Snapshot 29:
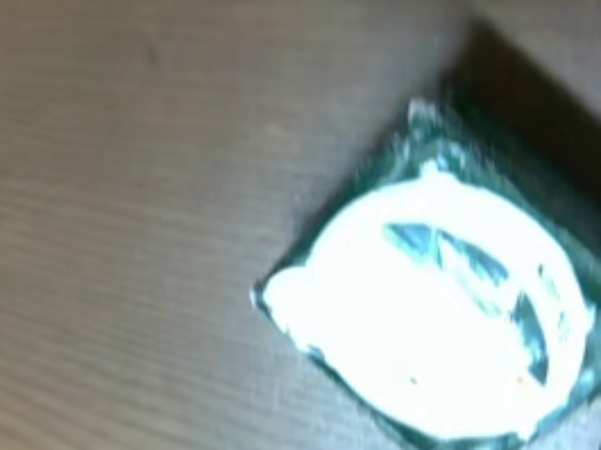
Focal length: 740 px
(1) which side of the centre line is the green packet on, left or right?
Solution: right
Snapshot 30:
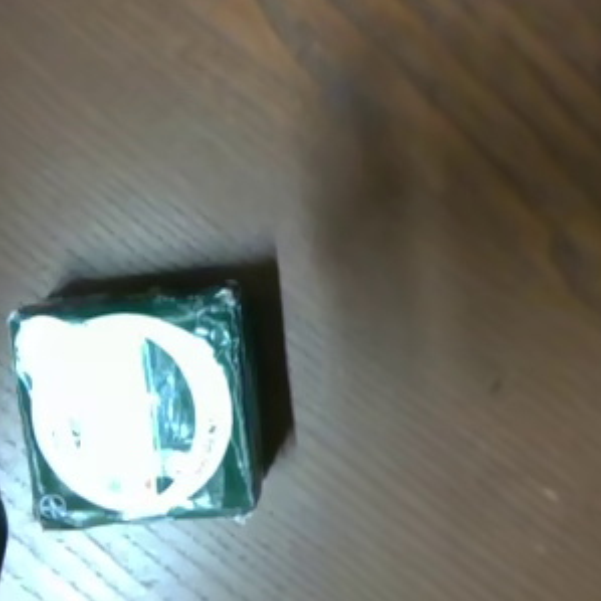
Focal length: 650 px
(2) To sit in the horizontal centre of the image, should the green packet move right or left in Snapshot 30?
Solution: right
